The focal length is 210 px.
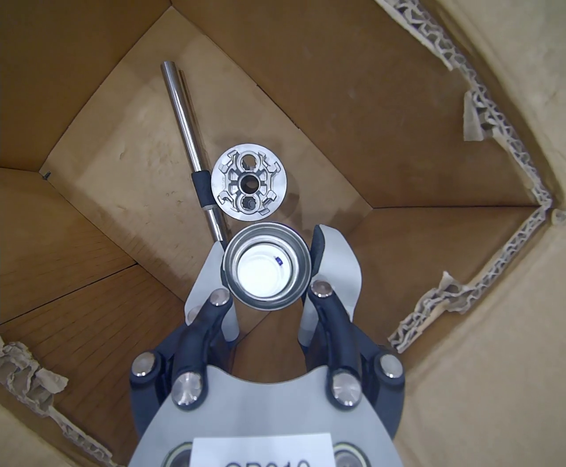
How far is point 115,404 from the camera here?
120mm

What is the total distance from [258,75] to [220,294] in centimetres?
19.5

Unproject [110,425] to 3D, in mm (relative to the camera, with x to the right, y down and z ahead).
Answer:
(-92, 107, 109)

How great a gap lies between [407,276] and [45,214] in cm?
29.1

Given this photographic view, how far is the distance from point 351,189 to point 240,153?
0.409ft

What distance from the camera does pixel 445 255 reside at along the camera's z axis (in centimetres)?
11.3

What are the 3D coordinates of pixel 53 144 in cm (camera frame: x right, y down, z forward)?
(-22.7, -8.9, 20.1)

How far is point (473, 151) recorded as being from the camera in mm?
90

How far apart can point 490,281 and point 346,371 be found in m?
0.08

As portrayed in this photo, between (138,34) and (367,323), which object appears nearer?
(367,323)

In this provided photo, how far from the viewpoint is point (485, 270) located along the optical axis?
8.8 centimetres

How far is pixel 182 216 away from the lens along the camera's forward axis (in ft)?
0.73

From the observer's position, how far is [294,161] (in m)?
0.22

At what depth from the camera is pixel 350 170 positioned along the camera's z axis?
20.1 centimetres

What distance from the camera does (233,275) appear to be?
0.09 m

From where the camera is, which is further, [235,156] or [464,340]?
[235,156]

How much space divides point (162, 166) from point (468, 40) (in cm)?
23.8

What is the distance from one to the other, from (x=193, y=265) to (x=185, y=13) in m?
0.25

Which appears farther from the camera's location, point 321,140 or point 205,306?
point 321,140

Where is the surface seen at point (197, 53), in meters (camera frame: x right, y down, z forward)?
(-0.078, -0.175, 0.199)

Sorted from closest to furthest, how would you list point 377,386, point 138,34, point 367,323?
1. point 377,386
2. point 367,323
3. point 138,34

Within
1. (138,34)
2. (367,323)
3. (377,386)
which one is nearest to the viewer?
(377,386)

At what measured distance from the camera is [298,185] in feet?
0.73
